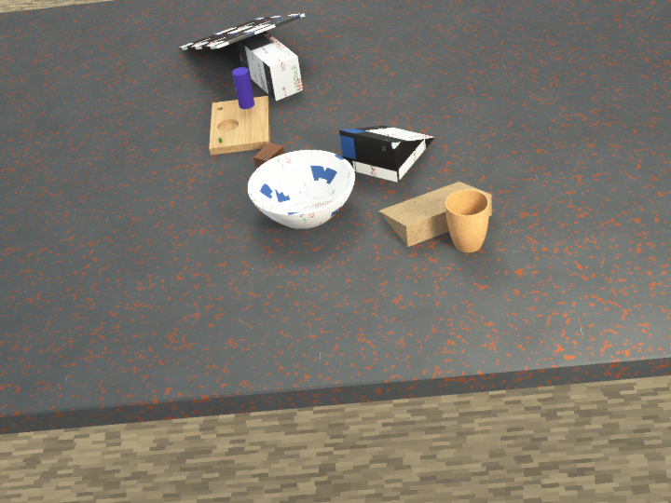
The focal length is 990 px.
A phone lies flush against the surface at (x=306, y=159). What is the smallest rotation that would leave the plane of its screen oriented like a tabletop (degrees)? around 66 degrees
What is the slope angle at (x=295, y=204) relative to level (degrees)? around 0 degrees
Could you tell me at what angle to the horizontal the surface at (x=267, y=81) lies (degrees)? around 90 degrees
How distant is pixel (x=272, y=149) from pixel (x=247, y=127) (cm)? around 7.3 centimetres
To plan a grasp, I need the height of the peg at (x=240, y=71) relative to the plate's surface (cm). around 5.3 centimetres
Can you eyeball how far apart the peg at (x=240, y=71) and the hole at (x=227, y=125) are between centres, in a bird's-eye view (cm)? around 5.2 centimetres
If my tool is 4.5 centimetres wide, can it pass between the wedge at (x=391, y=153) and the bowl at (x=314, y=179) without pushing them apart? no
